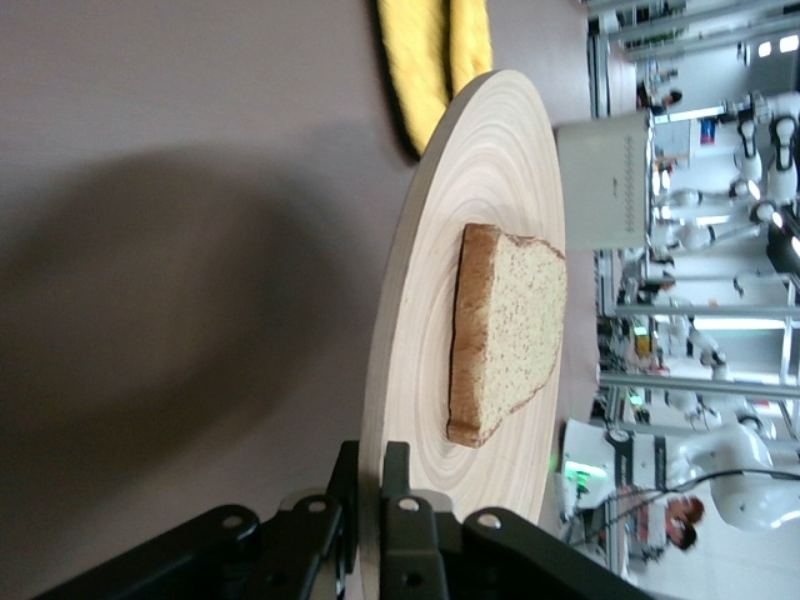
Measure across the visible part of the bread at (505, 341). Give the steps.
Real span ≈ 10.6 cm
Edges: (498, 427), (515, 236)
Apparent span = √((515 − 498)² + (427 − 236)²) = 192 px
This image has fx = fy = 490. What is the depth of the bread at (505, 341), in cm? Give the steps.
Depth = focal length × real span / apparent span = 490 × 10.6 / 192 = 27.1 cm
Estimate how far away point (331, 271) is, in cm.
32.4
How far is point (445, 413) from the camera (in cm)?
24.6
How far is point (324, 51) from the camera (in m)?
0.313
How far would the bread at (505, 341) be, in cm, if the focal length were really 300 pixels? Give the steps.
Depth = focal length × real span / apparent span = 300 × 10.6 / 192 = 16.6 cm
